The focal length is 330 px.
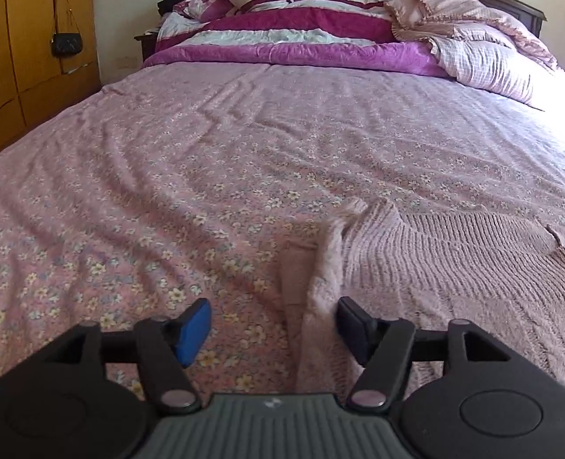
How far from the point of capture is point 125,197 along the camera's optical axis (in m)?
0.285

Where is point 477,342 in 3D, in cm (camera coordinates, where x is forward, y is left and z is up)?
(8.1, -5.9, -3.4)

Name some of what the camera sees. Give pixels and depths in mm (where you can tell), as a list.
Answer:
- purple quilt [313,49]: 927 mm
- bed [224,139]: 413 mm
- flowered sheet [115,236]: 233 mm
- pink sweater [465,271]: 196 mm
- wardrobe [5,30]

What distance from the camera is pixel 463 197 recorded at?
301 mm

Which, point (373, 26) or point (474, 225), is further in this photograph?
point (373, 26)

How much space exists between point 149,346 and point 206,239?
153 mm

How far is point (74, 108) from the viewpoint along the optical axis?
24.31 inches

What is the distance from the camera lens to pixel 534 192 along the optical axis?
12.74 inches

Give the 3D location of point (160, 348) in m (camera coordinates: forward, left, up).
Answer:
(0.080, 0.033, -0.033)

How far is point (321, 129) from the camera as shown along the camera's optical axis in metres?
0.448

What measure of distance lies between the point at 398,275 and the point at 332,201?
115mm

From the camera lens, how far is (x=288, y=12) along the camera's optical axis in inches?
49.63

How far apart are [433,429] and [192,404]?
0.158 feet

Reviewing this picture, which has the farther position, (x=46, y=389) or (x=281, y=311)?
(x=281, y=311)

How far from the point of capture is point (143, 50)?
1.547 meters

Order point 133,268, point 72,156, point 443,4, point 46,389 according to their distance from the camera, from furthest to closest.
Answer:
point 443,4 → point 72,156 → point 133,268 → point 46,389

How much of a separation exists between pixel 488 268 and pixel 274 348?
0.536 feet

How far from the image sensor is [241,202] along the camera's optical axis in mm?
285
